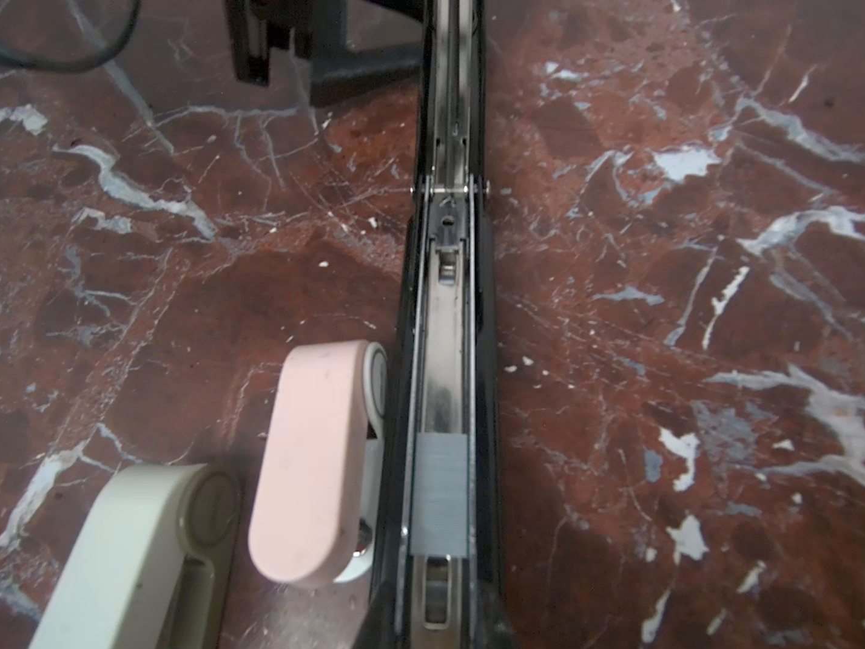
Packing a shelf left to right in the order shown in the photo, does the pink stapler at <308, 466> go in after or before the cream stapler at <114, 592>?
after
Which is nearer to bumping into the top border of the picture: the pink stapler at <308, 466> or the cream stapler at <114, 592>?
the pink stapler
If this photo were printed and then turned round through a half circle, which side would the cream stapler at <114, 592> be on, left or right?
right
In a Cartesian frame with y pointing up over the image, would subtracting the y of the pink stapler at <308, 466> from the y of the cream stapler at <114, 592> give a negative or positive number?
negative
